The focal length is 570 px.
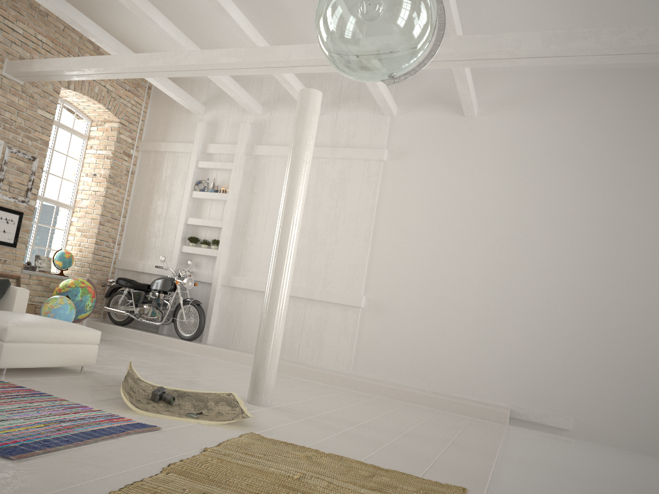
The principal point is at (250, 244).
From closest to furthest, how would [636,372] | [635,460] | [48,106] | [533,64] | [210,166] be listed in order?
1. [533,64]
2. [635,460]
3. [636,372]
4. [48,106]
5. [210,166]

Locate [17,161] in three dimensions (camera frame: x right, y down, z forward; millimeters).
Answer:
(-3379, -1205, 8330)

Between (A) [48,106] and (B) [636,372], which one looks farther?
(A) [48,106]

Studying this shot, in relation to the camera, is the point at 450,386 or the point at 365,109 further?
the point at 365,109

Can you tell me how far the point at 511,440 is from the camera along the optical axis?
19.7 ft

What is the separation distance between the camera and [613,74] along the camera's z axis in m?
7.55

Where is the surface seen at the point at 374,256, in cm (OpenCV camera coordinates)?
(185, 19, 852)

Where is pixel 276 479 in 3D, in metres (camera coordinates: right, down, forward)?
(0.14, 1.28, 3.11)

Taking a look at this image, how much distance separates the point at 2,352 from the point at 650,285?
727 centimetres

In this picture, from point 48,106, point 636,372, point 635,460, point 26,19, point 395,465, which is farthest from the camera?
point 48,106

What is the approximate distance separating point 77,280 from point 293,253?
4483 mm

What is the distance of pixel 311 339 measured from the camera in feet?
28.6

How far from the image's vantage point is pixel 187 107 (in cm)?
1001

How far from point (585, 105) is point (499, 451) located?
16.3 ft

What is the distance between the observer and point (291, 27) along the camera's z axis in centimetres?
795

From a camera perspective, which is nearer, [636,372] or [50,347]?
[50,347]

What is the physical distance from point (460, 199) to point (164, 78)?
4895 millimetres

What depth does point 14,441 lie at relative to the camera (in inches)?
118

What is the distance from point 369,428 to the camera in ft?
16.9

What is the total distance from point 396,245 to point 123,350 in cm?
417

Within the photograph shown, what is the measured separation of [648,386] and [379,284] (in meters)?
3.44

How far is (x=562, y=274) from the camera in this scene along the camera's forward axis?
24.3 ft

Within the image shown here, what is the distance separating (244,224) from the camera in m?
9.55
